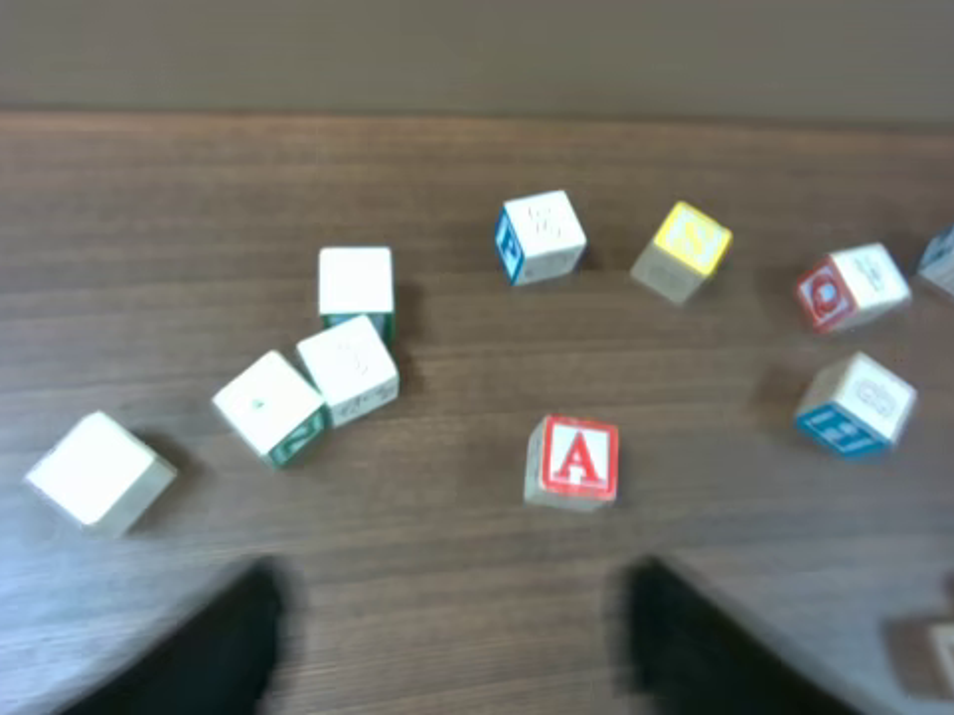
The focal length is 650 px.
| the green-faced cube seen at (271, 406) side-to-side offset relative to the gripper | left by 7.2 centimeters |
| the blue-lettered cube seen at (853, 410) horizontal side vs hand | right |
| fingertip distance (the red-faced cube seen at (571, 459)) | 16.1 centimeters |
| the green-faced cube seen at (271, 406) approach depth from the fingertips | 14.1 centimeters |
| the blue-lettered cube seen at (853, 410) distance along gripper axis | 16.4 centimeters |
